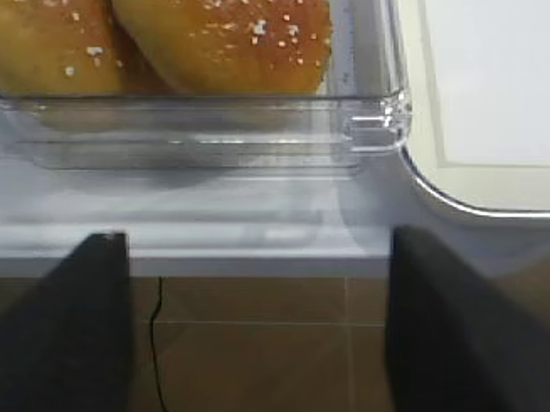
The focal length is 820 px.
Prompt: Please determine how far apart the spot at (x=343, y=295) and the spot at (x=169, y=217) are. Measure in centimeters.
Response: 86.3 centimetres

Prompt: ok so the spot at (x=239, y=377) and the spot at (x=105, y=123), which one is further away from the camera in this shot
Response: the spot at (x=239, y=377)

Prompt: camera to the spot at (x=354, y=135) distance pls
Measure in centimeters.
Response: 25.1 centimetres

